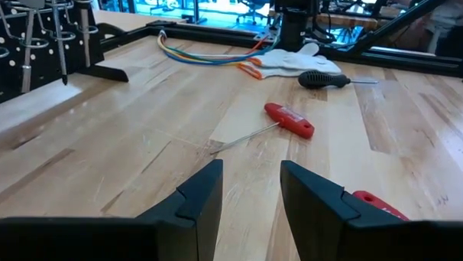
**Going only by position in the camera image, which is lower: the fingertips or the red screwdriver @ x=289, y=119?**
In the camera image, the fingertips appear lower than the red screwdriver @ x=289, y=119.

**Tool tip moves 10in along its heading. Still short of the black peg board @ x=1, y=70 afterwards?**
no

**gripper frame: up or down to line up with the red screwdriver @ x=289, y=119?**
To aim directly at the red screwdriver @ x=289, y=119, the end effector must shift, in its own frame, down.

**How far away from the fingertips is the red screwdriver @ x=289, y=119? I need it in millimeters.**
Distance is 206mm.

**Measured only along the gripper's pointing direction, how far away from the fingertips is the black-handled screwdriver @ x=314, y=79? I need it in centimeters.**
31.2cm along the approach axis.

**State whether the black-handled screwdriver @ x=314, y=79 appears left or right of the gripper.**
I'd say right.

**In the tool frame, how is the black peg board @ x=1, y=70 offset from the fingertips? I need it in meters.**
The hand-frame displacement from the fingertips to the black peg board @ x=1, y=70 is 0.267m to the left, 0.023m up and 0.184m forward.

